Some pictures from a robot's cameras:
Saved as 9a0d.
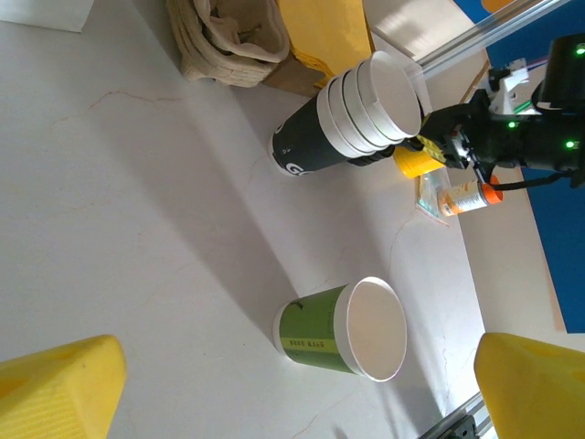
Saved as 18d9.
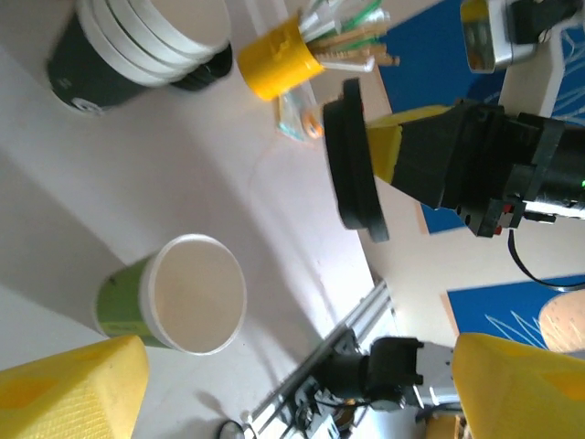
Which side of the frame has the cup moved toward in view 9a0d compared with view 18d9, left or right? right
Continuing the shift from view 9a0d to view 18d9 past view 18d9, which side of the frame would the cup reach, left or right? left
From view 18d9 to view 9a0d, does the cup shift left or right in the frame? right
